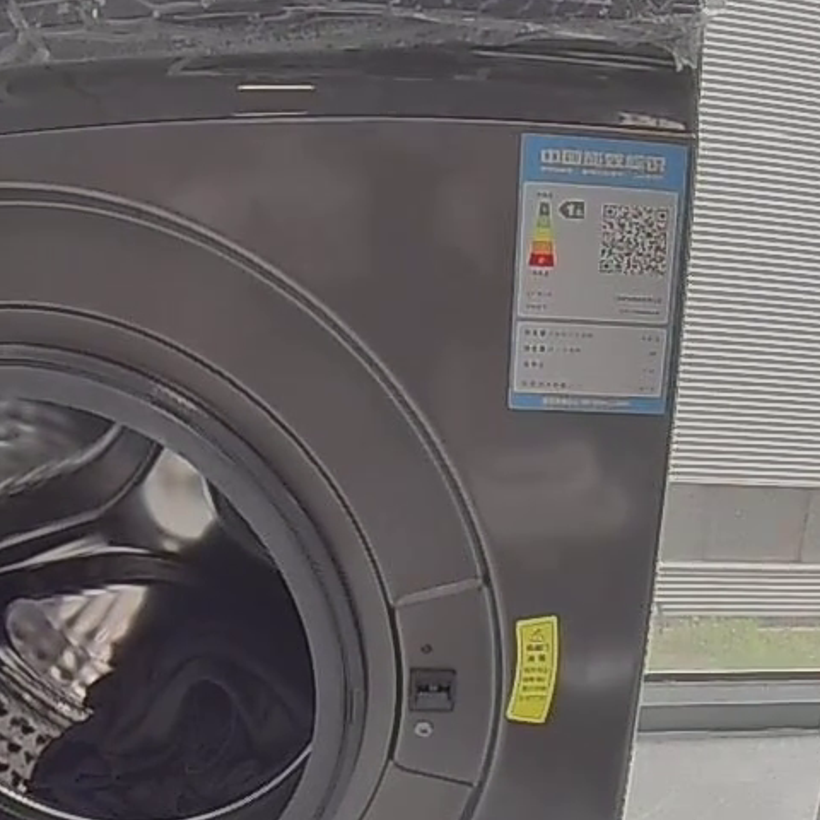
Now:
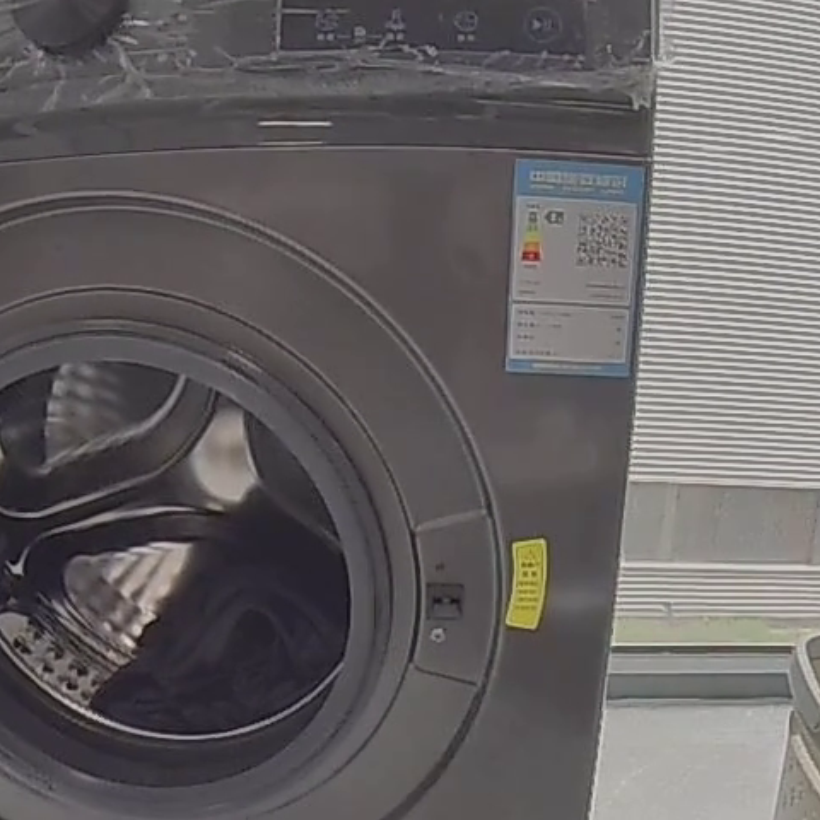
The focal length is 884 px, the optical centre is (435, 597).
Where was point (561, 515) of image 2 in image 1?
[580, 575]
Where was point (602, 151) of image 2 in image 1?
[634, 125]
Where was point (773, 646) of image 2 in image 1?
[784, 671]
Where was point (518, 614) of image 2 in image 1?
[523, 705]
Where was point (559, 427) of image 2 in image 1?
[579, 472]
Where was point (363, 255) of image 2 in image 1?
[324, 259]
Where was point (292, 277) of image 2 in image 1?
[235, 288]
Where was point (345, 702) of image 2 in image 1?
[313, 804]
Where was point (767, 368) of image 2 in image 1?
[781, 377]
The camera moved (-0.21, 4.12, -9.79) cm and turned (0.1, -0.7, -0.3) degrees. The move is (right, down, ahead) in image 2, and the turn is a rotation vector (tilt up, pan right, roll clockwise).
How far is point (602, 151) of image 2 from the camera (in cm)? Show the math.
Same point in image 1: (634, 125)
Lens distortion: too large to triangulate
Depth ≈ 41.2 cm
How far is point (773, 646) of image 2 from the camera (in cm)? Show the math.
Same point in image 1: (784, 671)
Lens distortion: too large to triangulate
Depth ≈ 140.0 cm
